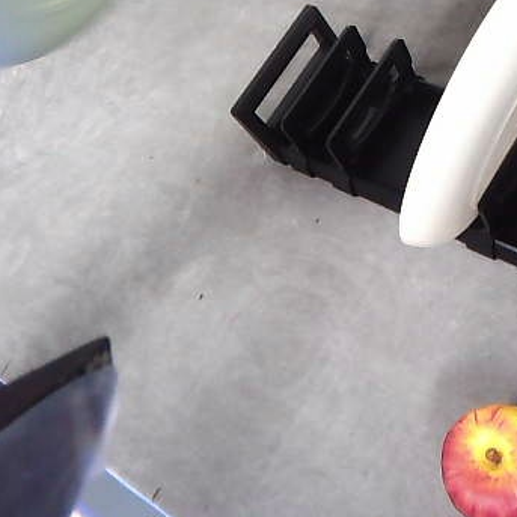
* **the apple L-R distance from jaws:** 8.8cm right
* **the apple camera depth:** 37.8cm
